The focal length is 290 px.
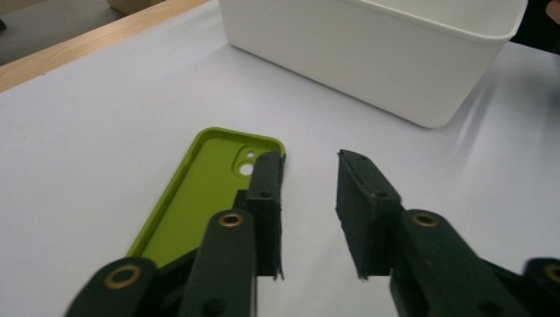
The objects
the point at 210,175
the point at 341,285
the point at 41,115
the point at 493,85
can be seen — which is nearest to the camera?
the point at 341,285

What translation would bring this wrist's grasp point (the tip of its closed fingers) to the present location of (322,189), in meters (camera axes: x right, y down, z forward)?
(0.023, 0.016, 0.107)

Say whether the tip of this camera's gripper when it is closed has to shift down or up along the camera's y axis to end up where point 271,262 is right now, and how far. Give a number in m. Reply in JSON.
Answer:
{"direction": "down", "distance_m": 0.021}

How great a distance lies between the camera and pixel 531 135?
0.260 metres

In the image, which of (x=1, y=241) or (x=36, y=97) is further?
(x=36, y=97)

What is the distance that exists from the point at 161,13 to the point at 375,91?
1.191 ft

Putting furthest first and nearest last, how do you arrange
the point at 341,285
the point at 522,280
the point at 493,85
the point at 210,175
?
the point at 493,85 > the point at 210,175 > the point at 341,285 > the point at 522,280

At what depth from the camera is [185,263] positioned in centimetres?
6.8

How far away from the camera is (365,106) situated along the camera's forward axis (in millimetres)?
282

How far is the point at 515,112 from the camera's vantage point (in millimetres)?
278

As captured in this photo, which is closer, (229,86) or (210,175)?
(210,175)

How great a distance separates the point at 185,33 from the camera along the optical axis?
0.368 metres

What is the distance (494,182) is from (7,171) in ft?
1.277

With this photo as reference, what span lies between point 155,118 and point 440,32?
9.64 inches

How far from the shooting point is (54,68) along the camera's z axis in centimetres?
34.8

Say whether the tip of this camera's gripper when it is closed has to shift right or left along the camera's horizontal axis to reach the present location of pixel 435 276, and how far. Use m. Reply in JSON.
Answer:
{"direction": "right", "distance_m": 0.019}

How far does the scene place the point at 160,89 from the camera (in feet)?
0.973

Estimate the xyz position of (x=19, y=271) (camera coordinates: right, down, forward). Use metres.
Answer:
(-0.164, 0.071, 0.179)

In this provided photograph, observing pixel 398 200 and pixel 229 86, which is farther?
pixel 229 86

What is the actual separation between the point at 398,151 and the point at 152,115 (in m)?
0.226

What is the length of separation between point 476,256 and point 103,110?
310 mm

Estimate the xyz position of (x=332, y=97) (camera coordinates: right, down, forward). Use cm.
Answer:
(5.2, -6.2, 29.1)

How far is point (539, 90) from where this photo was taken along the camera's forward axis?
302 mm

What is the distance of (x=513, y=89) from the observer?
0.991 ft

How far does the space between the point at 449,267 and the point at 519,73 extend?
0.375 meters

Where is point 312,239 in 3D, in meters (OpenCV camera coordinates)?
(0.022, 0.055, 0.195)

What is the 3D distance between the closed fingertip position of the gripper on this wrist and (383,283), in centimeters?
10.9
